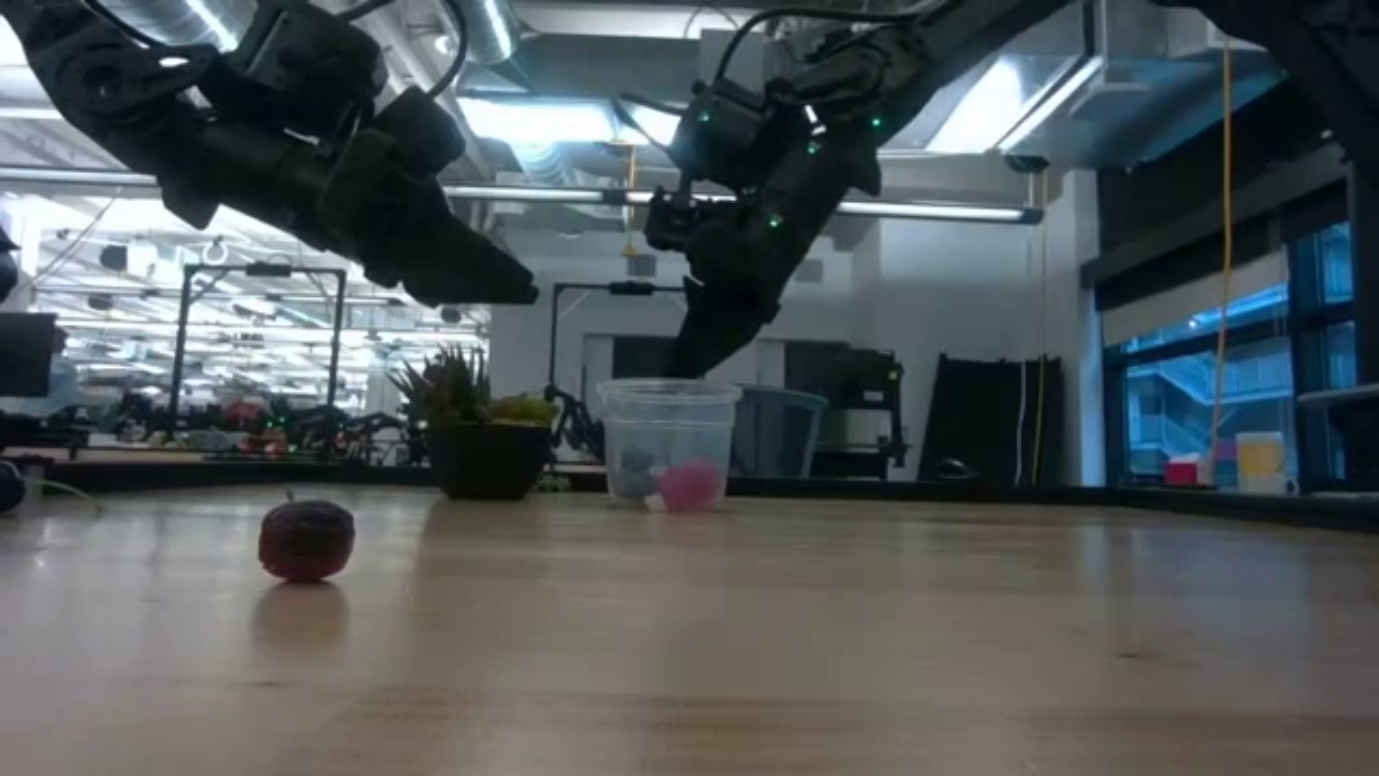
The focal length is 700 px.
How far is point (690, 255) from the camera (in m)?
0.42
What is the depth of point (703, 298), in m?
0.48
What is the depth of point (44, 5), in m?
0.39
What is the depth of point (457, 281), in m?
0.41
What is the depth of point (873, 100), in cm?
47.7
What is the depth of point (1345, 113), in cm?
41.4
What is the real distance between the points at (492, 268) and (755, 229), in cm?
18.2
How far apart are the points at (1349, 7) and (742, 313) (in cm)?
38.9
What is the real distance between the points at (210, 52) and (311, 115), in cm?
5.7
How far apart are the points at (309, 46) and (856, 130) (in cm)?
35.6
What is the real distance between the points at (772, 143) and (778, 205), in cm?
6.3
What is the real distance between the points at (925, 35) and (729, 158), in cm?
15.5
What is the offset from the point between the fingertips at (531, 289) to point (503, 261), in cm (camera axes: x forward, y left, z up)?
-2.7, 1.1, 1.3
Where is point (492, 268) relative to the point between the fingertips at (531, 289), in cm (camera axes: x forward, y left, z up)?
-2.9, 1.6, 0.9
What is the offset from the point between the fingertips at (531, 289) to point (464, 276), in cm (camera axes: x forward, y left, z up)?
-3.5, 3.1, 0.3
